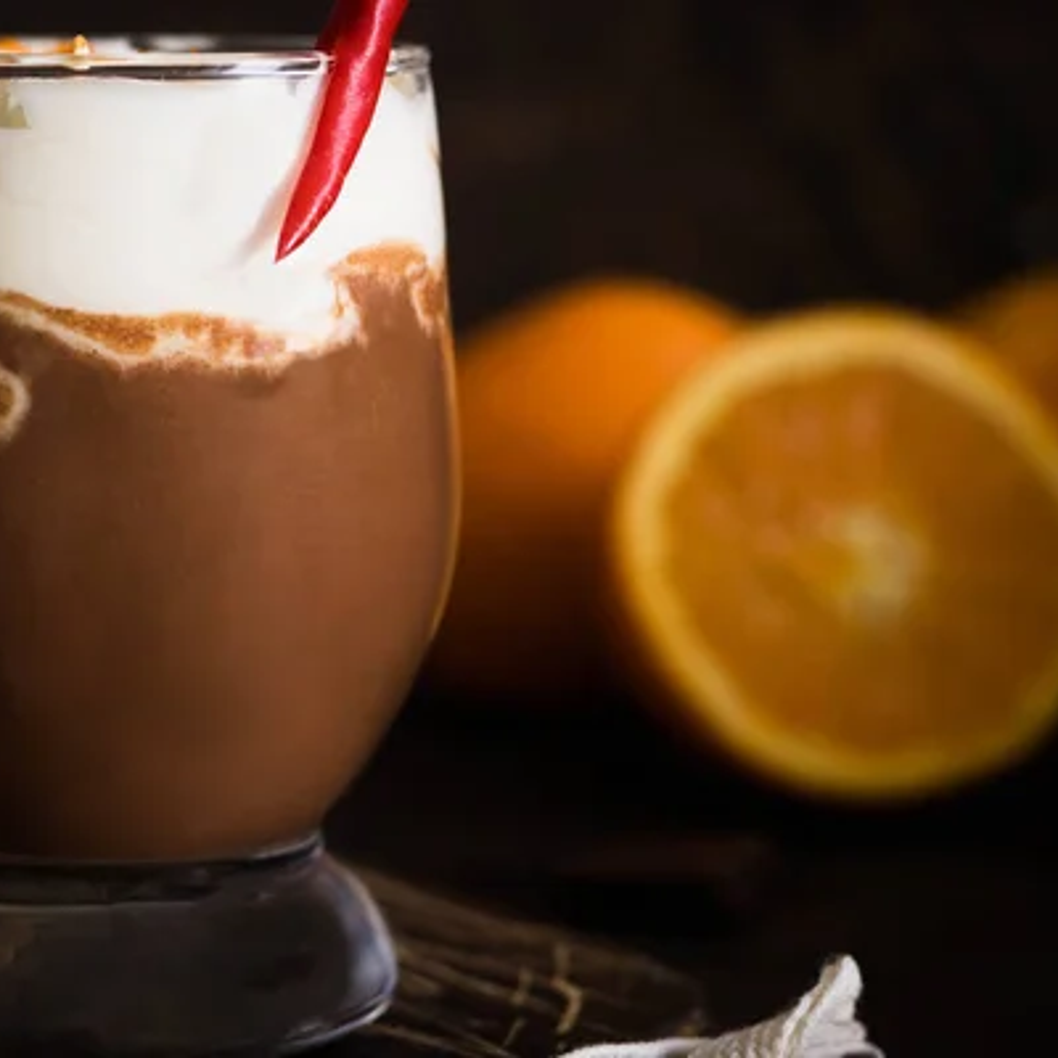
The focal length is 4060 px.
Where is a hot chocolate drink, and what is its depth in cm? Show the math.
Location: (93, 456)
Edge pixels: (14, 85), (178, 858)
Size in pixels = √((178 - 14)² + (858 - 85)²) = 790 px
Real size ≈ 8.8 cm
Distance from the camera = focal length · real size / size in pixels = 4060 · 8.8 / 790 = 45.2 cm
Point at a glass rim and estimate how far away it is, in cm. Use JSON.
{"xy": [70, 67], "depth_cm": 44.1}
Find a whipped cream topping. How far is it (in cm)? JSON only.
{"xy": [104, 186], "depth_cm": 44.1}
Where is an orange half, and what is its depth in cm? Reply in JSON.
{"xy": [863, 559], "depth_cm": 61.9}
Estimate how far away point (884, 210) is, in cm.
78.5
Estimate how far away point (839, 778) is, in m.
0.602
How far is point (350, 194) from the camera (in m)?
0.456
